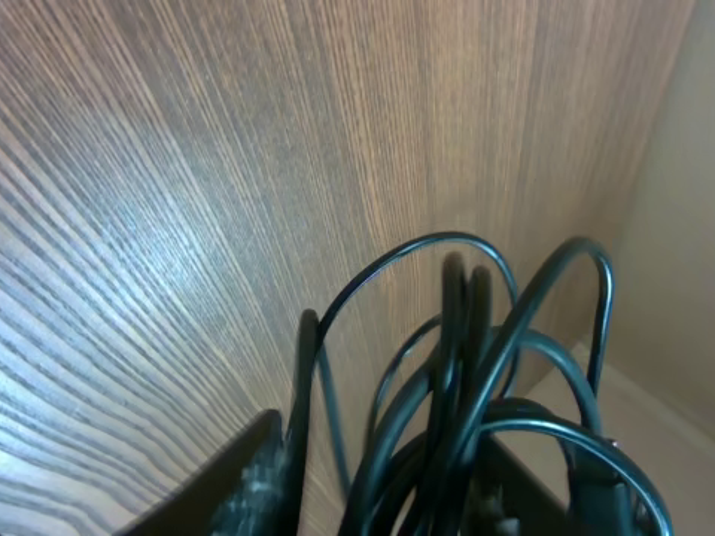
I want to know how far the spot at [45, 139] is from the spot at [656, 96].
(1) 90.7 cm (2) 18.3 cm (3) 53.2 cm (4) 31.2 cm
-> (3) 53.2 cm
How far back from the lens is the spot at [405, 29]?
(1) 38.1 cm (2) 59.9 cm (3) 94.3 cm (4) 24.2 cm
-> (4) 24.2 cm
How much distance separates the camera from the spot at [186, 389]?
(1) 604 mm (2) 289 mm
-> (2) 289 mm
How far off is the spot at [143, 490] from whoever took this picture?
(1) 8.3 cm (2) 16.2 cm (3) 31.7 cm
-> (3) 31.7 cm
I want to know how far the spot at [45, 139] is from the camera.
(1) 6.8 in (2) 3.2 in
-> (1) 6.8 in
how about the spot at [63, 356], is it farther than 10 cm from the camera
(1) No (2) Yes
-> (2) Yes
